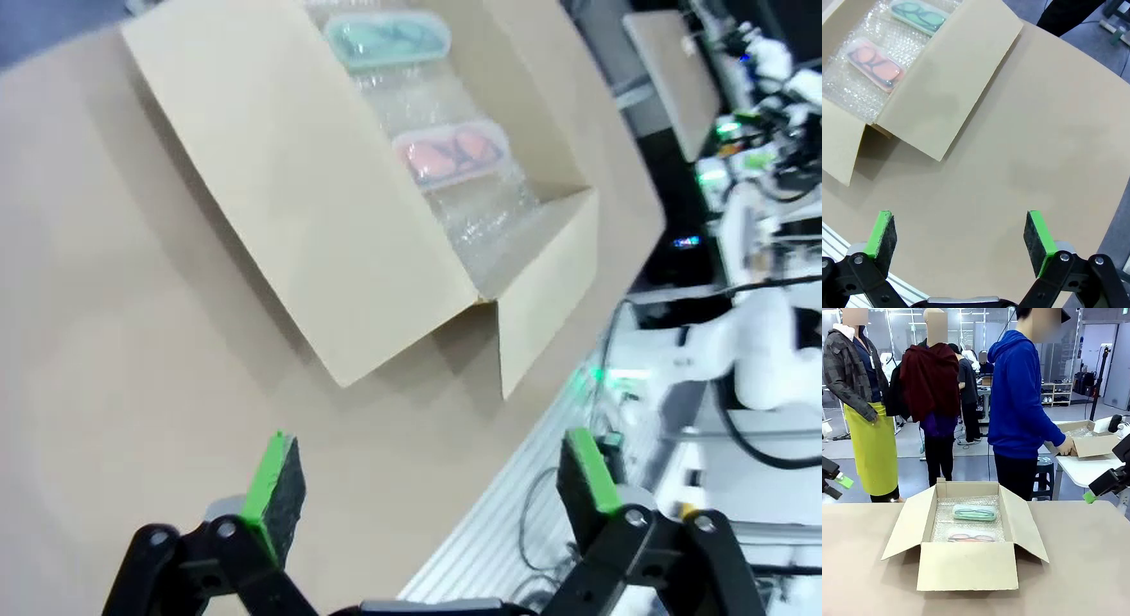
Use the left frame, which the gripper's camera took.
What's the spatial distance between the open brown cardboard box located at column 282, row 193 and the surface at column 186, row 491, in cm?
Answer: 22.9 cm
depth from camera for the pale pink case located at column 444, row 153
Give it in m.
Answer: 0.470 m
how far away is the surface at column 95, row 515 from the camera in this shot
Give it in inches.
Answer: 10.1 in
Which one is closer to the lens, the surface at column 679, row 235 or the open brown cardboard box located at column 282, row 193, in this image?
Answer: the open brown cardboard box located at column 282, row 193
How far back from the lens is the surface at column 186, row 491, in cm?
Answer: 30.1 cm
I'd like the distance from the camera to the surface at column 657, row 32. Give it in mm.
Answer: 1660 mm
